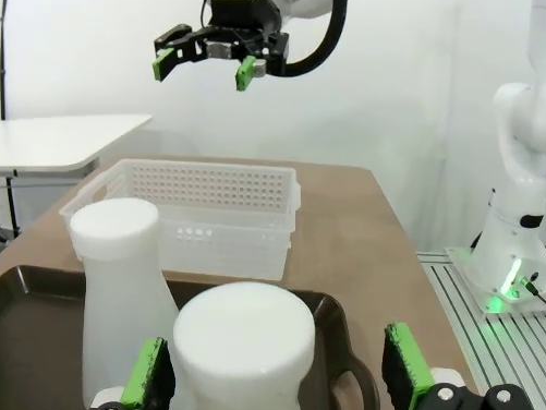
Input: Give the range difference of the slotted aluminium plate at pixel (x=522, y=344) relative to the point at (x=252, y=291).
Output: 40.4 cm.
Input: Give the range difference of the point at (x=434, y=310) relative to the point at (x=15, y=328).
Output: 8.6 cm.
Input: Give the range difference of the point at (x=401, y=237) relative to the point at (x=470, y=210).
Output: -100.5 cm.
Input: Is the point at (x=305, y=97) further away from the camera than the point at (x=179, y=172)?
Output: Yes.
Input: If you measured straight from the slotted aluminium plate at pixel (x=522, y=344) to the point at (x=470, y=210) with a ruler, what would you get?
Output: 114.1 cm.
